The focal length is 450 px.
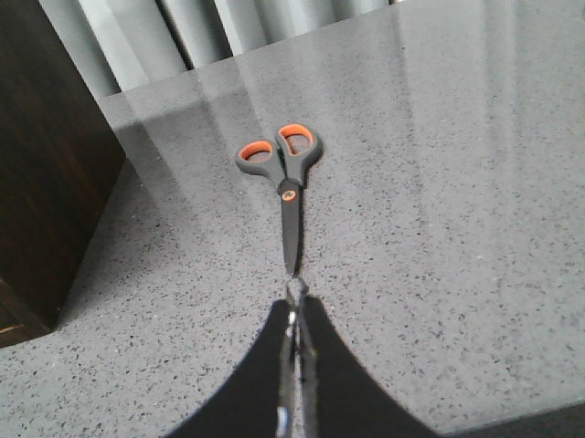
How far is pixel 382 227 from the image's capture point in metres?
0.30

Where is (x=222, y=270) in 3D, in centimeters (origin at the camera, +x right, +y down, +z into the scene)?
(-5.0, 4.2, 30.5)

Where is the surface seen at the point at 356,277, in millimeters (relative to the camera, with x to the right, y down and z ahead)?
(36, 41, 267)

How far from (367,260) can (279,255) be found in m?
0.06

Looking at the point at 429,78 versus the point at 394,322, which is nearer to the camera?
the point at 394,322

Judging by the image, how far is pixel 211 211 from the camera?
37.0 centimetres

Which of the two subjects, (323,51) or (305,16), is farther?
(305,16)

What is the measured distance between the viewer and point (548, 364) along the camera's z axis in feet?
0.64

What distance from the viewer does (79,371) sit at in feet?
0.87

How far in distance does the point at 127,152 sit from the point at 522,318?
1.447 feet

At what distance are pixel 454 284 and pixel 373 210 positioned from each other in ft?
0.28

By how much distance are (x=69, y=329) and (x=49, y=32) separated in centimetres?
27.0

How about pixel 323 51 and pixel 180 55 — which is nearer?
pixel 323 51

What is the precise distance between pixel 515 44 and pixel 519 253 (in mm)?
308

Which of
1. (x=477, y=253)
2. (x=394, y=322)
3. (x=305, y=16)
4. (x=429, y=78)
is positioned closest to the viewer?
(x=394, y=322)

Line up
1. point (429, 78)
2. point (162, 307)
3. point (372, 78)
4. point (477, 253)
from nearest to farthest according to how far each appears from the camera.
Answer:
point (477, 253) < point (162, 307) < point (429, 78) < point (372, 78)

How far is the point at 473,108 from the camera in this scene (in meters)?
0.39

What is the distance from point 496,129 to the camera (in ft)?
1.15

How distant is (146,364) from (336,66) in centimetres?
42.6

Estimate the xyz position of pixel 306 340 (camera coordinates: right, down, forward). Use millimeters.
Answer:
(2, 26, 90)

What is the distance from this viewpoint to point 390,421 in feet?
0.21

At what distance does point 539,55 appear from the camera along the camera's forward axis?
431mm

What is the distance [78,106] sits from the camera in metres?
0.42
